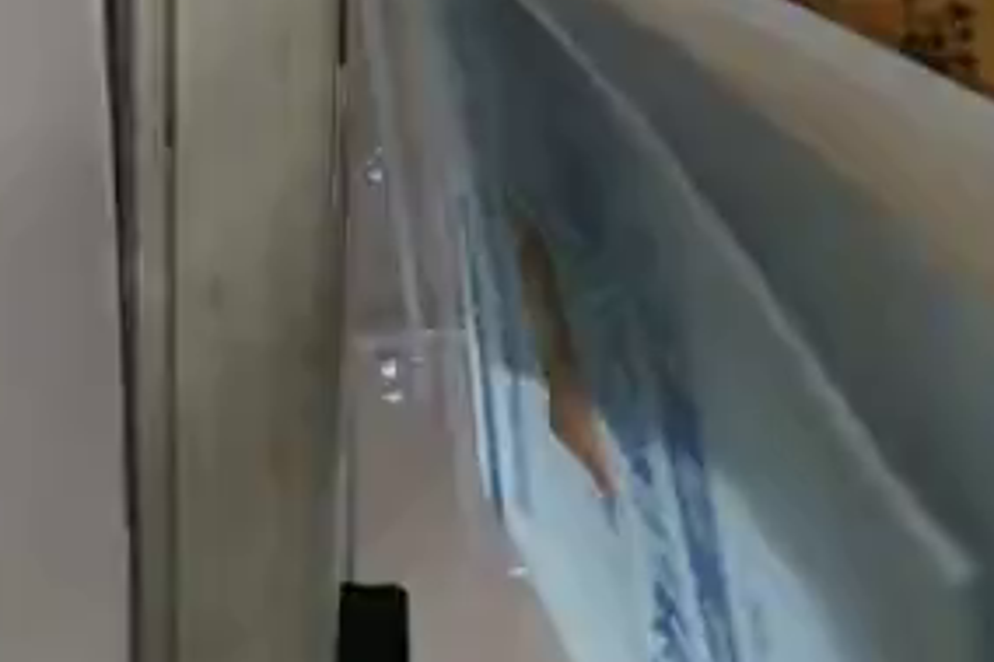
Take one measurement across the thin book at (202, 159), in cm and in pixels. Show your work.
Physical span ~ 1.4 cm
Endpoints: (118, 163), (338, 155)
Span in the image = sqrt((338 - 118)**2 + (163 - 155)**2) = 220 px
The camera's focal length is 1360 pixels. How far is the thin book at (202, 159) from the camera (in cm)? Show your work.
Distance = focal length * physical span / span in the image = 1360 * 1.4 / 220 = 8.7 cm
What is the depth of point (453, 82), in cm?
29.5
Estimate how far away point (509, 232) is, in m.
0.271
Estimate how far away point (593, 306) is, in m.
0.224
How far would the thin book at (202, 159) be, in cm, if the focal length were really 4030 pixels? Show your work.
Distance = focal length * physical span / span in the image = 4030 * 1.4 / 220 = 25.6 cm
